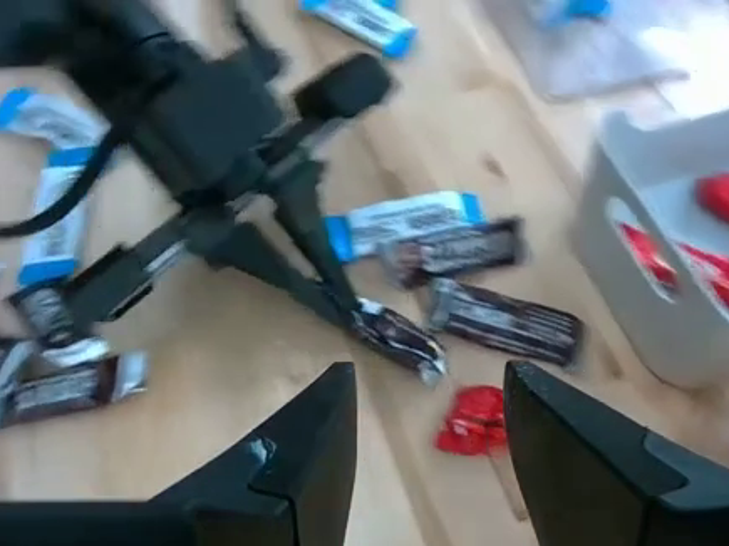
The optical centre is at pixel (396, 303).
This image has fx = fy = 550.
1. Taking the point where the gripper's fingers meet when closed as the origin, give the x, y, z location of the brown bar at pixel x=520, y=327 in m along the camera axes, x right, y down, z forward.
(0.057, -0.003, 0.181)
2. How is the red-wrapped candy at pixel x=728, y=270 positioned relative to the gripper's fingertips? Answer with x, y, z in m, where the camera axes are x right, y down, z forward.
(0.174, -0.034, 0.189)
